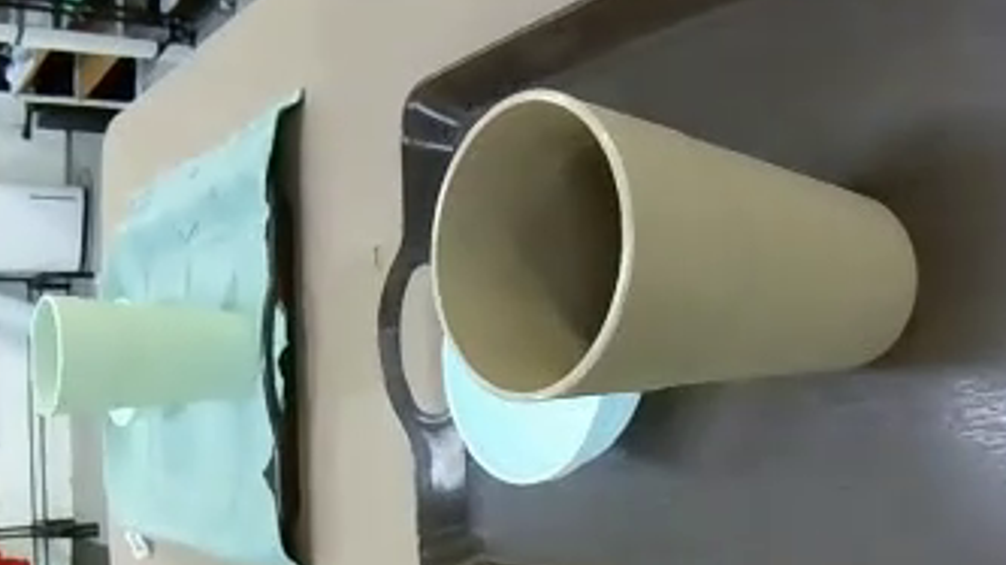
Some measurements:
In this image, is the tan cup narrower than 6 in?

Yes

Length of the straight line joining the dark tray at (913, 515) and the tan cup at (572, 300)?

Around 5.9 in

Tell me how far into the scene the tan cup sits, measured from the camera.

Around 14.1 in

